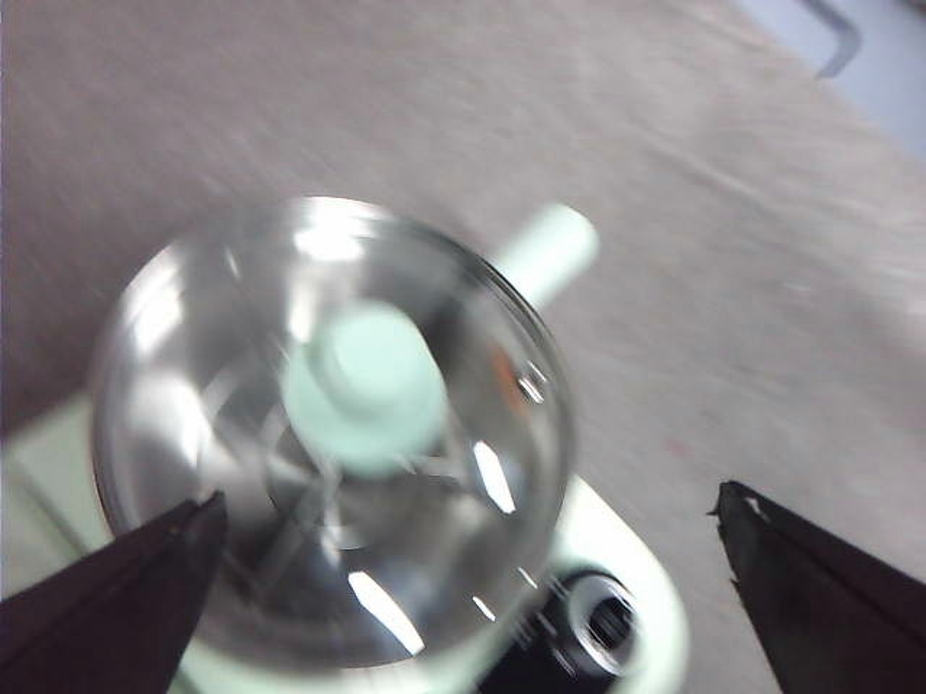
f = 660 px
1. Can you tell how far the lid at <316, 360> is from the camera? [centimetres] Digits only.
18.8
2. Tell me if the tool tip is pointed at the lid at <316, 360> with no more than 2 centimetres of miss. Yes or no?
no
